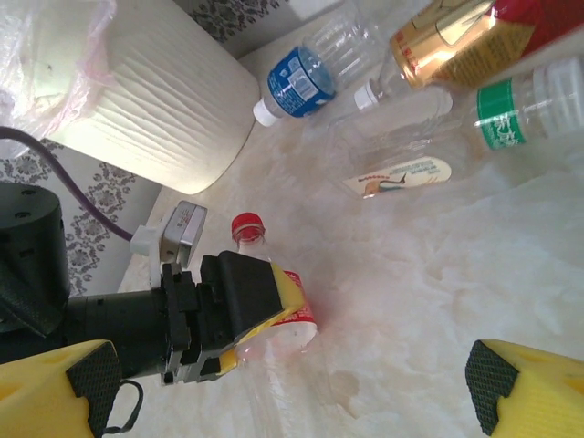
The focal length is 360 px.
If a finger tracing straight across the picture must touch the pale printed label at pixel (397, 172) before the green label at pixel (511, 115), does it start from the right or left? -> left
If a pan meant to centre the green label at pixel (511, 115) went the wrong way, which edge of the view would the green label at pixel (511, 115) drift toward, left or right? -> right
